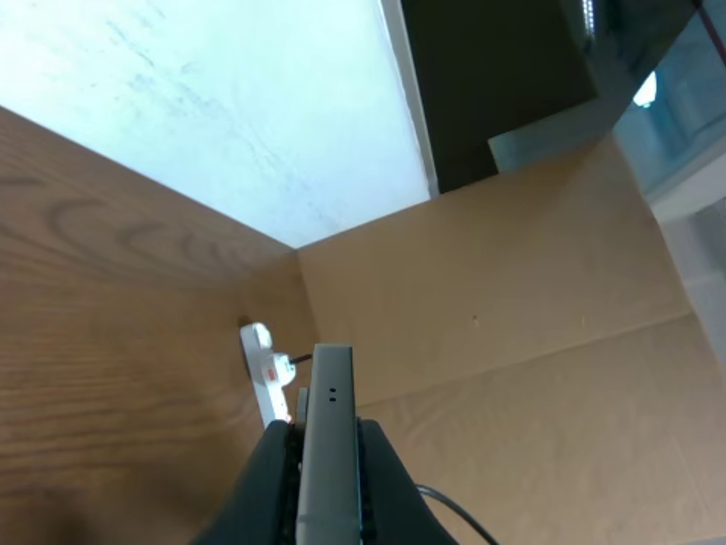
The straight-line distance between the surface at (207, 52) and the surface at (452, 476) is 95 cm.
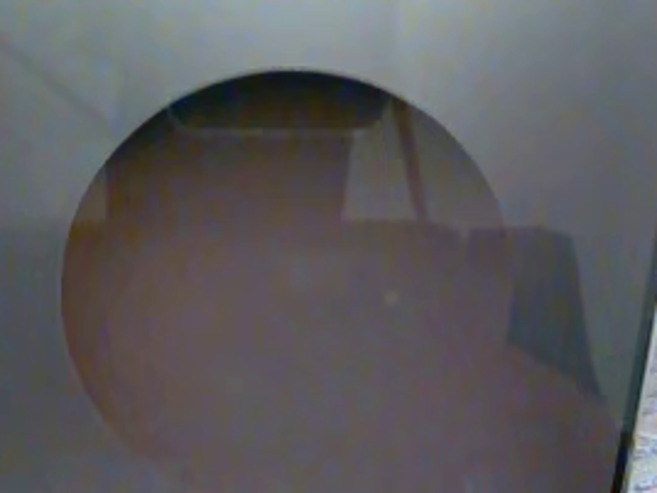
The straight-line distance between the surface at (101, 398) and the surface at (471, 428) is 4 cm.
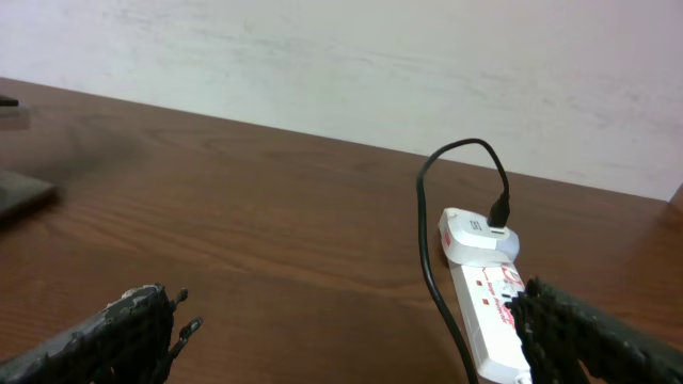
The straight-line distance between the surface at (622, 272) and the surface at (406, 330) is 32 cm.
